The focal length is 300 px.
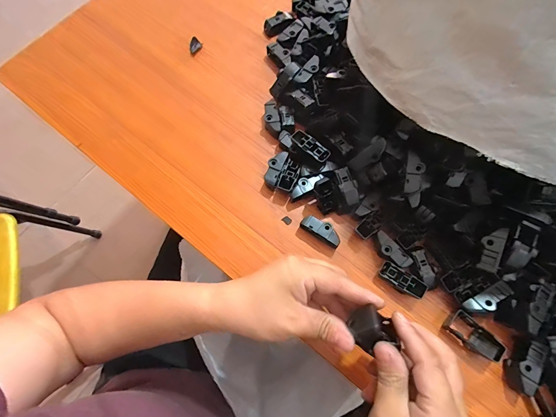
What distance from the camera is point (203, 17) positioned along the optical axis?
43.7cm

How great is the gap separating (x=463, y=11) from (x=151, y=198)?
1.093 feet

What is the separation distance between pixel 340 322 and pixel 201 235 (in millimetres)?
180

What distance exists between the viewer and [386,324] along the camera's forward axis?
0.791 feet

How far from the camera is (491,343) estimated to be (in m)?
0.29

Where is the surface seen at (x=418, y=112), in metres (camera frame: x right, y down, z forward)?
(0.129, -0.088, 0.274)

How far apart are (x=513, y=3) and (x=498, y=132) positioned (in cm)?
9.1

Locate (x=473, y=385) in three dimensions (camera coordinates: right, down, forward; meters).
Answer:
(0.186, 0.169, 0.286)

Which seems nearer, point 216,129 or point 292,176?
point 292,176

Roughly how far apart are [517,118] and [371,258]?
0.17 metres

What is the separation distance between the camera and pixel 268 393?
1.518ft

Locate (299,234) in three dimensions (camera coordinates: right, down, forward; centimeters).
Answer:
(2.4, 2.8, 33.2)

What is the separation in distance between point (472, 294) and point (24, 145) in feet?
5.39

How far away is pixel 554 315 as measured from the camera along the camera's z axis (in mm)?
277

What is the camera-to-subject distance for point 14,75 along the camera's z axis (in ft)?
1.32

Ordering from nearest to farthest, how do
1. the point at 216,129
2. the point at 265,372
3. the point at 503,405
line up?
1. the point at 503,405
2. the point at 216,129
3. the point at 265,372

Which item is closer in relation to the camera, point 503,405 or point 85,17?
point 503,405

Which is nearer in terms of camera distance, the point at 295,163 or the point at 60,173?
the point at 295,163

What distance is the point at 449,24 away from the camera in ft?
0.74

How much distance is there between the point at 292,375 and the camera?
1.613 ft

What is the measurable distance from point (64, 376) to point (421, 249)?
35.9 cm

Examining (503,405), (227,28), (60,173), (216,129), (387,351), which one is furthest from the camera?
(60,173)

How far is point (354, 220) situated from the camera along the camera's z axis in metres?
0.34
